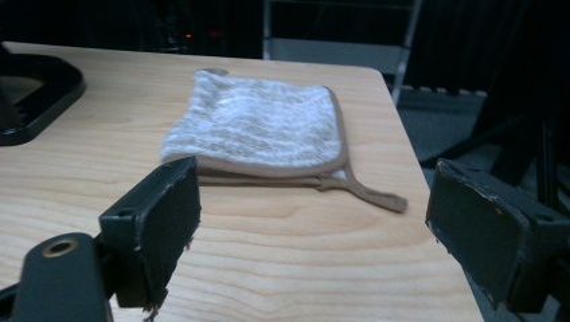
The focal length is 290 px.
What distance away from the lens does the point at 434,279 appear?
152 mm

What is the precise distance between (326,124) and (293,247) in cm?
12.3

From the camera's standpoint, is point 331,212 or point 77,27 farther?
point 77,27

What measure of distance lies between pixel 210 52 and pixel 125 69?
1456 mm

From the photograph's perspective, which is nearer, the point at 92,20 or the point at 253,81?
the point at 253,81

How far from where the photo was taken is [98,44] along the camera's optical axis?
1476 mm

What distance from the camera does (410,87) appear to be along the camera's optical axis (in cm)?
203.9

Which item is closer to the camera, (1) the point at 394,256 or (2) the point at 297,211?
(1) the point at 394,256

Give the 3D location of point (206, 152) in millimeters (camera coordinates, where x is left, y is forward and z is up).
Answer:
(53, 199, 6)

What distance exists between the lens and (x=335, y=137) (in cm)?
24.1

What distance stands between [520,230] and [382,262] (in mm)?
107

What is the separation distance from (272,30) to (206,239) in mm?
1684

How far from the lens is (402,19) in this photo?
152.4 centimetres

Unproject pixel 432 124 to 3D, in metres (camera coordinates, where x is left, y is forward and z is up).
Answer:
(-0.848, 1.661, 0.215)

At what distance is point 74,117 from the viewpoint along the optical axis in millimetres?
294

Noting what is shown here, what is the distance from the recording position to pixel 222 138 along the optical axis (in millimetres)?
212

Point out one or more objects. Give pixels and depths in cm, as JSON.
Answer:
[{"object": "folded knit cloth", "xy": [260, 132], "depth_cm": 23.2}]

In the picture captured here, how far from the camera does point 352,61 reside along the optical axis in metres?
1.642
